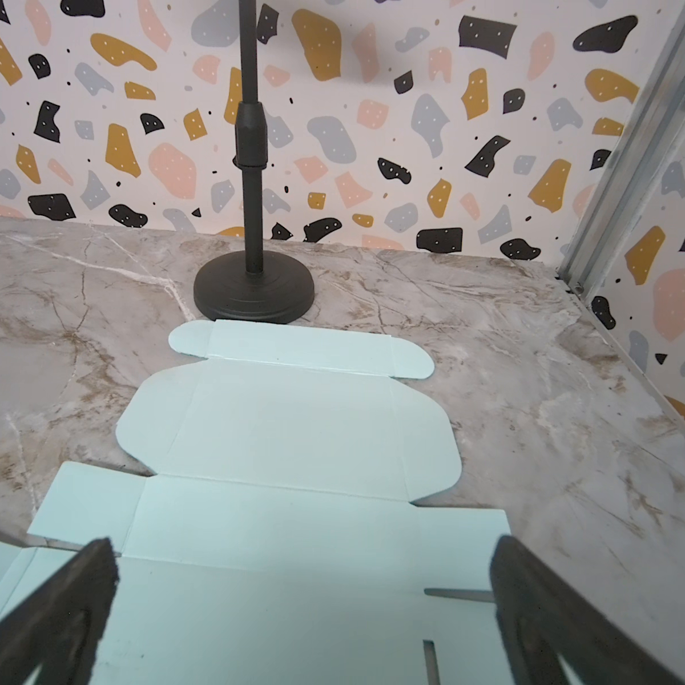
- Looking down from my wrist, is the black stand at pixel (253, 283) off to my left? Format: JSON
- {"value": true}
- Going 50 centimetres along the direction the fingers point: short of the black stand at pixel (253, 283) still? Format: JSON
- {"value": false}
